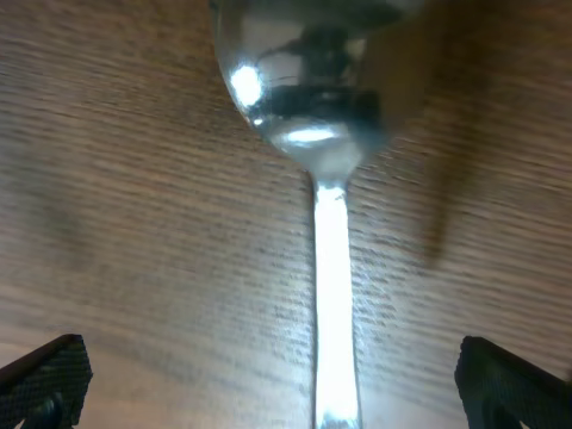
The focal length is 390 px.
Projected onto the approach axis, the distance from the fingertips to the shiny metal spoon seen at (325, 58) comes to 0.6 cm.
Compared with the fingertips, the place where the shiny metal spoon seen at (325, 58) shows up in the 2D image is higher.
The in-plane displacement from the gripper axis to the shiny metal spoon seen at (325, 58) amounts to 1.1 cm to the right and 6.7 cm up.
